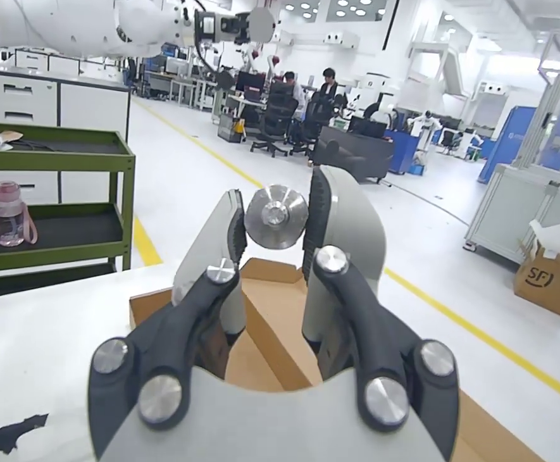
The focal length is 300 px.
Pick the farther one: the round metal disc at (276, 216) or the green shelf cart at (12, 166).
The green shelf cart is the farther one.
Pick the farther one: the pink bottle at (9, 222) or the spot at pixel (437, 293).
The spot at pixel (437, 293) is the farther one.
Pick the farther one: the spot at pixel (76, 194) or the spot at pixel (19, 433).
The spot at pixel (76, 194) is the farther one.
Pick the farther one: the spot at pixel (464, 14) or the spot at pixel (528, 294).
The spot at pixel (464, 14) is the farther one.
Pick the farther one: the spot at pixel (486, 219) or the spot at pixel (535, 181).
The spot at pixel (486, 219) is the farther one.
